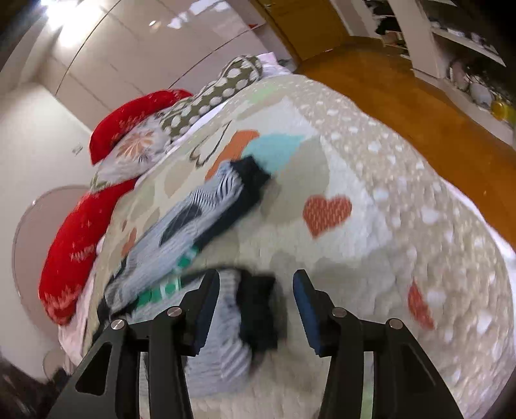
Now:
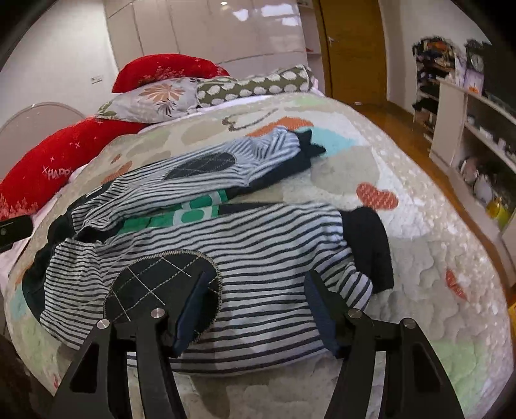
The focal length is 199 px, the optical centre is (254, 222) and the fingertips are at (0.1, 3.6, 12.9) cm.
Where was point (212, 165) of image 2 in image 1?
[188, 220]
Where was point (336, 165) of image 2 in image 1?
[285, 182]
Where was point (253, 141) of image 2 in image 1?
[207, 188]
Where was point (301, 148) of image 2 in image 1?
[244, 184]
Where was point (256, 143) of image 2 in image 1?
[210, 189]
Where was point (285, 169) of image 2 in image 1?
[237, 211]
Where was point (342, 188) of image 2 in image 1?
[291, 213]
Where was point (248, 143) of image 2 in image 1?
[205, 191]
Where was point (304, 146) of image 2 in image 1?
[247, 179]
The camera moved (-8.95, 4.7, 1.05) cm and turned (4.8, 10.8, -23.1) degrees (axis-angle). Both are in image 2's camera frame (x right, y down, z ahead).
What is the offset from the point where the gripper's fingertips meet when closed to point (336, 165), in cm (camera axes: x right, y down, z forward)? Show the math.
In image 1: (285, 182)
Lens distortion: too large to triangulate
Depth ≈ 20.4 cm
Right of the camera ≈ 9.2 cm
Down from the camera ≈ -6.3 cm
Offset = (right, down, depth) - fingertips = (9.2, -6.3, 20.4) - (0.1, 3.6, 12.9) = (9.1, -9.9, 7.5) cm
Would closing now pinch that exact spot? no
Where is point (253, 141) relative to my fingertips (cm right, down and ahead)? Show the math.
In image 1: (207, 188)
Lens distortion: small
Without the rotation = (207, 188) rotated by (-4.8, -10.8, 23.1) degrees = (182, 179)
Shift in x = 182 - 253 = -71 px
Pixels from centre = 182 - 254 = -72 px
Depth = (focal length × move right - pixels from centre × move ahead) / shift = (199 × (-8.95) - (-72) × 1.05) / (-71) = (-1781.05 - (-75.6)) / (-71) = -1705.45 / (-71) = 24.0 cm
Right of the camera ≈ -0.2 cm
Down from the camera ≈ -10.3 cm
Offset = (right, down, depth) - fingertips = (-0.2, -10.3, 24.0) - (0.1, 3.6, 12.9) = (-0.3, -13.9, 11.1) cm
Would closing now pinch that exact spot? no
